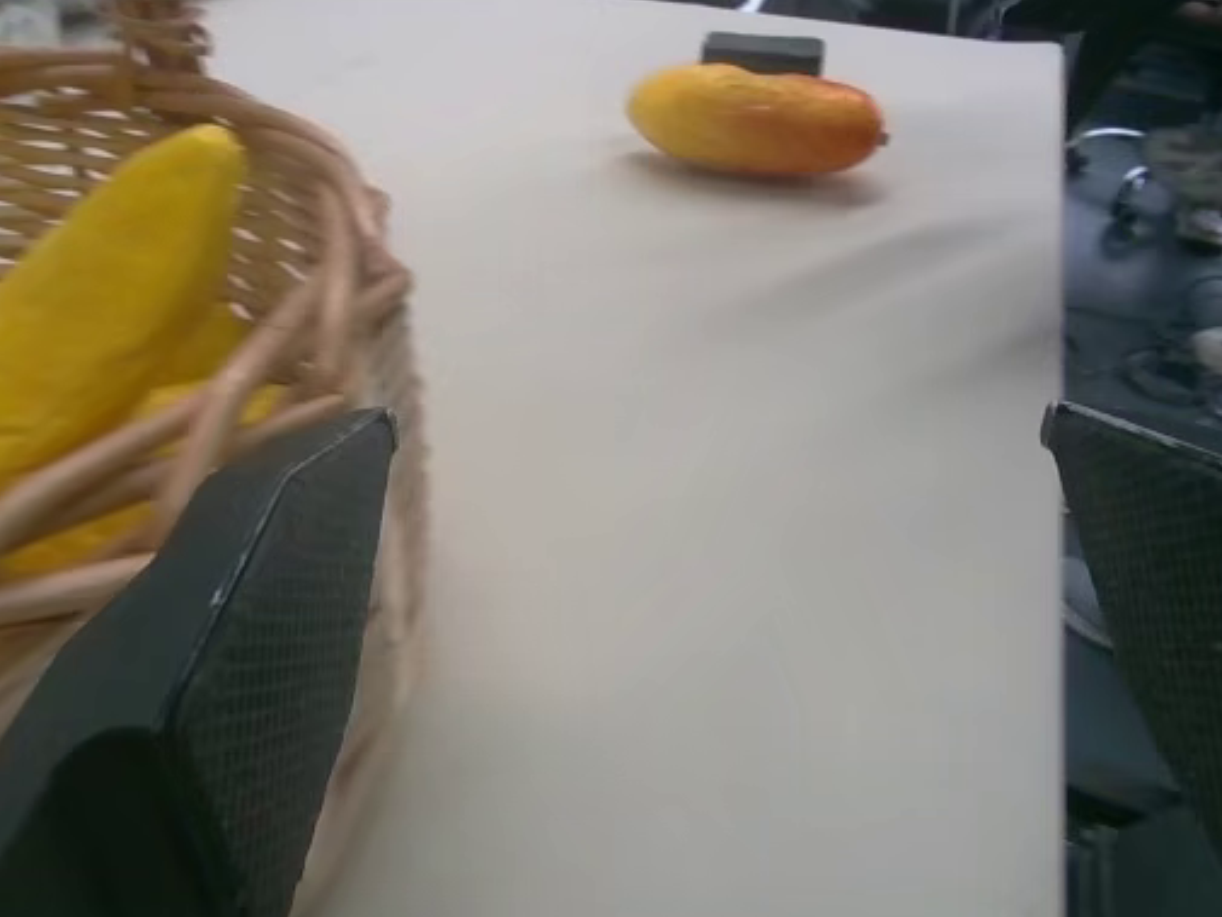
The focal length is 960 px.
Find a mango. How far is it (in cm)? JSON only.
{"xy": [719, 117], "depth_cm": 41.3}
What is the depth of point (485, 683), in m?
0.203
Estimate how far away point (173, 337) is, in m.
0.165
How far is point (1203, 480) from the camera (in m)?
0.075
